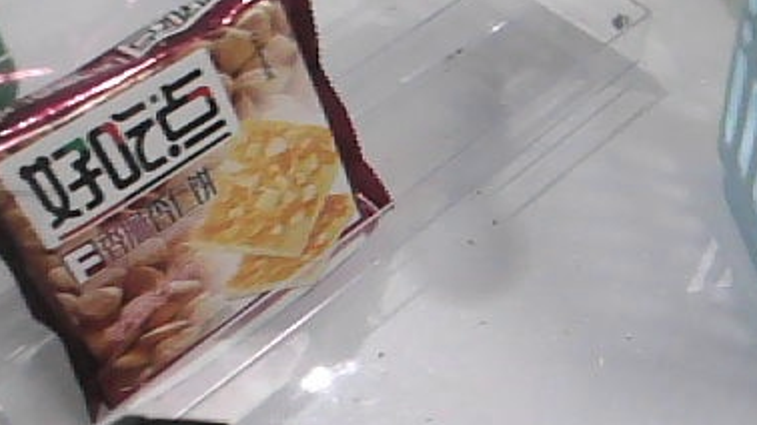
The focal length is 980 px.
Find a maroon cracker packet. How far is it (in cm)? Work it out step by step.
Pixel: (179, 203)
Endpoints: (19, 284), (331, 83)
Apparent size = sqrt((331 - 19)^2 + (284 - 83)^2) = 371 px
True size ≈ 13.7 cm
Distance from the camera = focal length * true size / apparent size = 980 * 13.7 / 371 = 36.2 cm
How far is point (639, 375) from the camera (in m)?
0.404
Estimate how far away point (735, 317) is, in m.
0.421
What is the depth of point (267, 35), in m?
0.358
